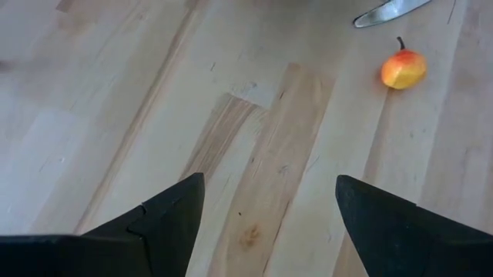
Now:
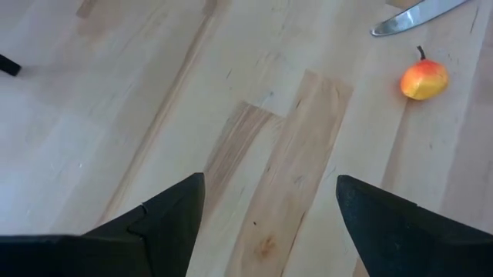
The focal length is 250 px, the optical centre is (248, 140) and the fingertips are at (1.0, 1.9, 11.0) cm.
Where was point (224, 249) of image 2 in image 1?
[209, 240]
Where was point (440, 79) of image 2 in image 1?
[419, 69]
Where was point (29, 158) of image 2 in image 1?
[10, 153]
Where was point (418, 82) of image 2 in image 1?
[398, 72]
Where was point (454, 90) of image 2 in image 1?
[433, 79]
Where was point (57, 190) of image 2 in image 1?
[40, 185]
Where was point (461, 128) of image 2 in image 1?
[440, 118]
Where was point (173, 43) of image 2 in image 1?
[156, 36]
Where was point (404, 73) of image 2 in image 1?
[384, 64]
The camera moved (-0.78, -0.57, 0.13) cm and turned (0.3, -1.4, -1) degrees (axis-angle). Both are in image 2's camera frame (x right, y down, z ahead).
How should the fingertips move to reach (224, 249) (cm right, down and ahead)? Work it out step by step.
Match in image 1: (209, 240)
Lens distortion: small
With the camera's turn undone = (209, 240) rotated by (-0.3, 1.4, 1) degrees = (213, 241)
Shift in x = 213 - 224 = -11 px
Pixels from centre = 213 - 248 = -35 px
Depth = (focal length · move right - pixels from centre · move ahead) / shift = (250 · (-0.78) - (-35) · 0.13) / (-11) = (-195 - (-4.55)) / (-11) = -190.45 / (-11) = 17.3 cm
Right of the camera = (x - centre x) · depth / focal length = (224 - 248) · 17.3 / 250 = -1.7 cm
Down from the camera = (y - centre y) · depth / focal length = (249 - 140) · 17.3 / 250 = 7.5 cm
From the fingertips = (right, down, depth) - fingertips = (-1.7, 7.5, 17.3) - (1.0, 1.9, 11.0) = (-2.7, 5.6, 6.3) cm
If I closed now, would that point be between the fingertips? no
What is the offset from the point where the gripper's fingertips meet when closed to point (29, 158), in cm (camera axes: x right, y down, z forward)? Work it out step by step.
Match in image 1: (10, 153)
Lens distortion: small
With the camera's turn undone = (10, 153) rotated by (-0.3, 1.4, 1) degrees = (21, 150)
Shift in x = 21 - 29 = -8 px, too small to triangulate
Depth ≈ 20.0 cm
Right of the camera ≈ -17.8 cm
Down from the camera ≈ 1.4 cm
From the fingertips = (right, down, depth) - fingertips = (-17.8, 1.4, 20.0) - (1.0, 1.9, 11.0) = (-18.8, -0.5, 9.0) cm
If I closed now, would that point be between the fingertips? no
